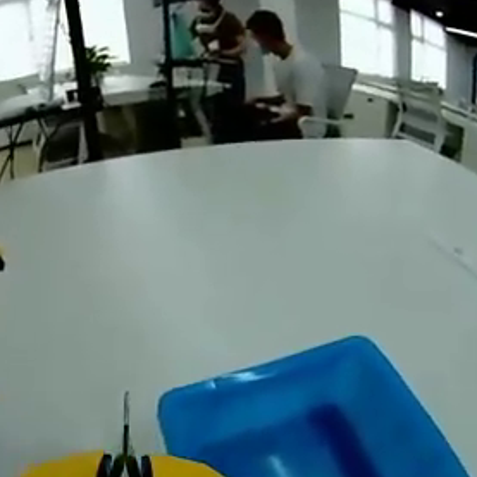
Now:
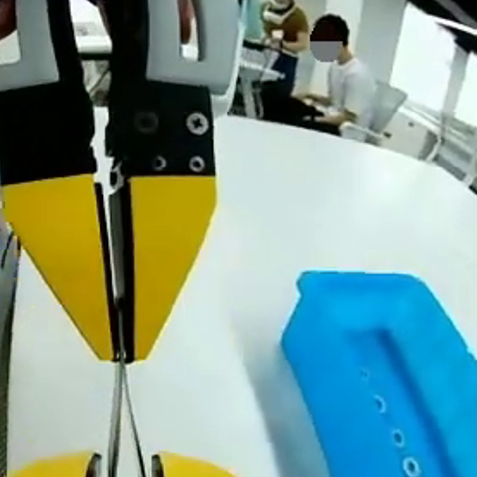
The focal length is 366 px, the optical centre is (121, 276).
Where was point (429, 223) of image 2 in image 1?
[397, 215]
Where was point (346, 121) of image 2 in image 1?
[303, 116]
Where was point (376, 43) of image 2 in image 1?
[315, 27]
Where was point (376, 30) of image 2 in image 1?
[312, 13]
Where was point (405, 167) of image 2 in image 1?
[372, 154]
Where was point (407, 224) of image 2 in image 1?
[369, 228]
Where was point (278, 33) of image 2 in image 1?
[214, 44]
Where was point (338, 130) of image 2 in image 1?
[297, 127]
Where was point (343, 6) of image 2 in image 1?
out of view
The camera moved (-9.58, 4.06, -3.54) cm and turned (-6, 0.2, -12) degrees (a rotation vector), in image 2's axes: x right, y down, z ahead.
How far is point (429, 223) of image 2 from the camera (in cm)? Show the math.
Same point in image 1: (397, 215)
Lens distortion: too large to triangulate
Estimated depth ≈ 41.7 cm
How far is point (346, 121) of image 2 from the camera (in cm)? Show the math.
Same point in image 1: (303, 116)
Lens distortion: too large to triangulate
Estimated depth ≈ 161.5 cm
